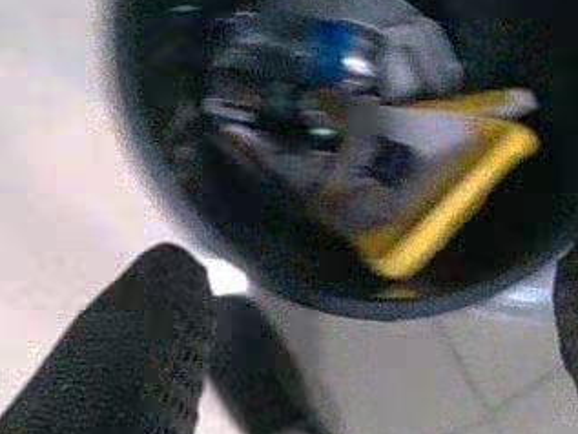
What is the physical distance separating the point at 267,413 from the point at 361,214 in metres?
0.165

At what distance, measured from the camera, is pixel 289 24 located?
52.8cm

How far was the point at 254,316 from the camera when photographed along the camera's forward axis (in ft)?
1.844

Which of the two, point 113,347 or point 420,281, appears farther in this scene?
point 420,281

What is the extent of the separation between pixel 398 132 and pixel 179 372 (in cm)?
41.1

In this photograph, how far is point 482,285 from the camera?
1.143 ft

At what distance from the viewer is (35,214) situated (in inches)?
22.44

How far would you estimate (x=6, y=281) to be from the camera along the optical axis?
57.3 centimetres

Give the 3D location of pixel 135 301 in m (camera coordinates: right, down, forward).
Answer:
(-0.017, 0.009, 0.083)

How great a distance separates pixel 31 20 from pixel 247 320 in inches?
10.75

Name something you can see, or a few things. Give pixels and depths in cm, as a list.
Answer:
- yellow wrapper (436,177): 43.4 cm
- black bin (376,61): 52.0 cm

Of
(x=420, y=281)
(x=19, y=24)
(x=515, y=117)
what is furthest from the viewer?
(x=19, y=24)

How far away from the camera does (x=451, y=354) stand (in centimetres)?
58.0

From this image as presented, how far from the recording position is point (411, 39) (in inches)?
20.42

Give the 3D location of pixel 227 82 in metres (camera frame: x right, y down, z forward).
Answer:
(-0.043, -0.094, 0.526)

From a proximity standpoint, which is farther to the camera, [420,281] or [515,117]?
[515,117]

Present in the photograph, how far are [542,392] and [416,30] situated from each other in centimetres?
30.0

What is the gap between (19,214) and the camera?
0.570 metres
